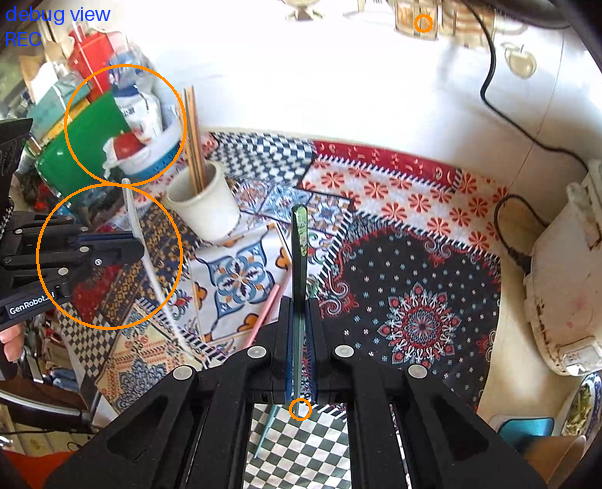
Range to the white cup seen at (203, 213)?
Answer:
Maybe 30 centimeters.
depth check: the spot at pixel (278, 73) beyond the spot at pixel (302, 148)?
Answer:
No
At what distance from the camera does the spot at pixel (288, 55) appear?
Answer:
I'd estimate 27 centimeters.
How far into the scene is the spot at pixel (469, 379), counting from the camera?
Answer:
It's 20 centimeters away.
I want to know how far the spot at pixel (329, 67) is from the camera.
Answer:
About 27 centimeters.
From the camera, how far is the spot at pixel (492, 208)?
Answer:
About 30 centimeters.
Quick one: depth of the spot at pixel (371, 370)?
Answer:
The depth is 6 centimeters.
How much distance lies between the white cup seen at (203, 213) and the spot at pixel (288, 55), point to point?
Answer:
About 27 centimeters, straight-line.
